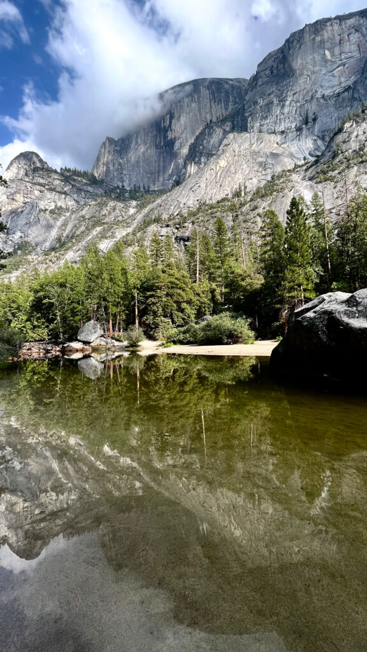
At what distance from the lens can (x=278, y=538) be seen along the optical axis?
2.27 meters

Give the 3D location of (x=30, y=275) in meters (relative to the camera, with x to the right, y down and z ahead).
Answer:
(-41.08, -13.64, 73.44)

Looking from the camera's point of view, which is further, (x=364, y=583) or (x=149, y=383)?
(x=149, y=383)

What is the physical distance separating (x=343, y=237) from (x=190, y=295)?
17.8 m

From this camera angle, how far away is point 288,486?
9.92ft

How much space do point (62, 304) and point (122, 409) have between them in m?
30.9

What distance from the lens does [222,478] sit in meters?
3.23

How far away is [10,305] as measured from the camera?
127 feet

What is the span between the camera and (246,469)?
11.2 ft

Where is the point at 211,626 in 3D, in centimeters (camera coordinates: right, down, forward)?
(16, 175, 159)

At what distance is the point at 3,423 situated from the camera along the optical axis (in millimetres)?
5672

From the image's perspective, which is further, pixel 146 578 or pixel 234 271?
pixel 234 271

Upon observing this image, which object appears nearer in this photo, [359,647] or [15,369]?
[359,647]

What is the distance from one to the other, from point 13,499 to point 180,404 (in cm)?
410

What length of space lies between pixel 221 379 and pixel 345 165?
95.0 meters

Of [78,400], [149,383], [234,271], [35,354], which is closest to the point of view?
[78,400]

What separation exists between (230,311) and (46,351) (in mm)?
20841

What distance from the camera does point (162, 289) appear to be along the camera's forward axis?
33938 millimetres

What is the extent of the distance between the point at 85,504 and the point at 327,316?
827 centimetres

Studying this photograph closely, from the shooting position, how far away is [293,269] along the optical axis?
82.5ft

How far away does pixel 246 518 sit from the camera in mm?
2529

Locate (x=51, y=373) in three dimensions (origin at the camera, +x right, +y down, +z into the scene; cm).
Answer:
(-662, 238, 1366)

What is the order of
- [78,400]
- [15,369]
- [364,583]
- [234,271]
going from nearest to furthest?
[364,583] → [78,400] → [15,369] → [234,271]
